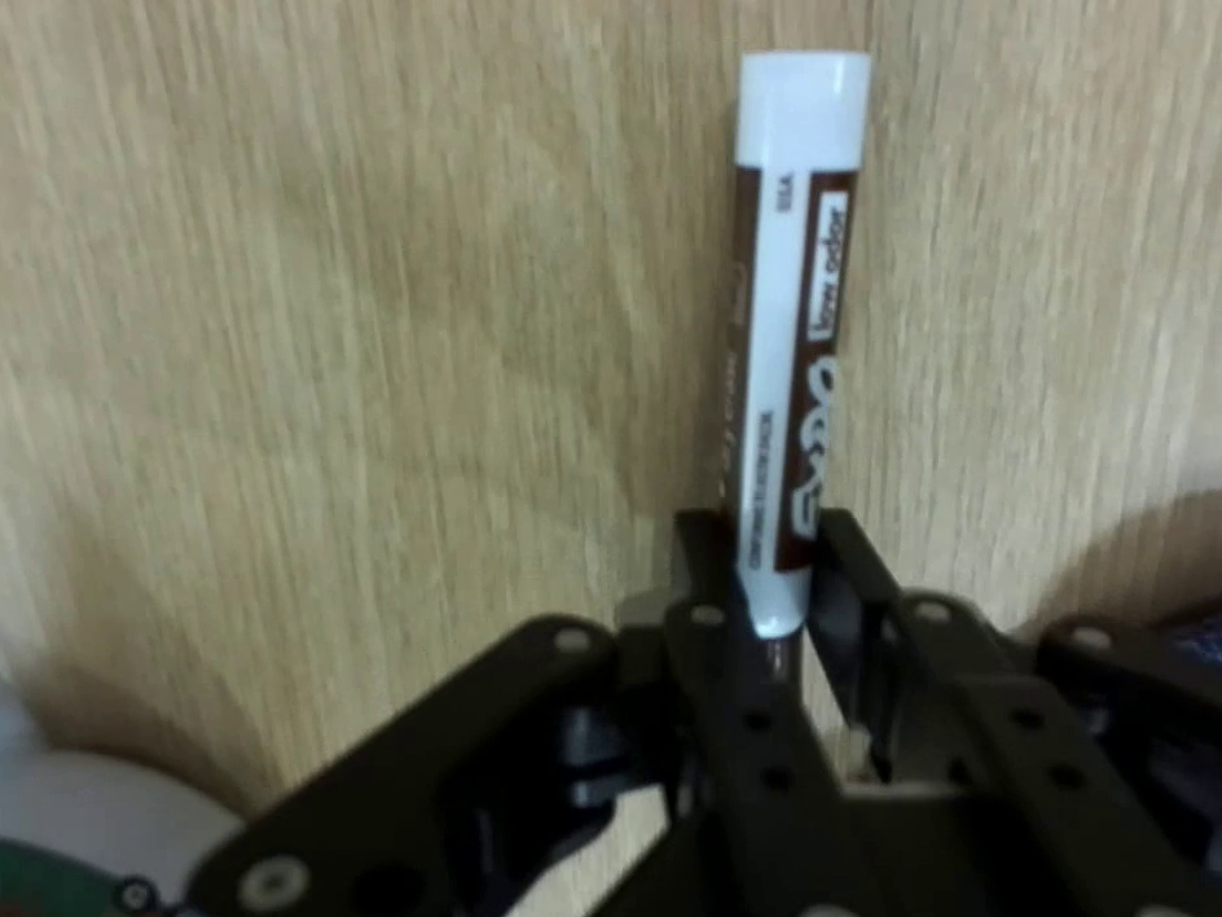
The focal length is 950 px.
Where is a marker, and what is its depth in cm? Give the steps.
Pixel: (790, 350)
Edges: (770, 640), (806, 52)
Size in the image = sqrt((806 - 770)**2 + (640 - 52)**2) = 589 px
Real size ~ 8.9 cm
Depth = focal length * real size / size in the image = 950 * 8.9 / 589 = 14.4 cm
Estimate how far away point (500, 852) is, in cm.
10.8
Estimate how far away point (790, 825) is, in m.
0.081
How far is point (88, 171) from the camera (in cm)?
16.1
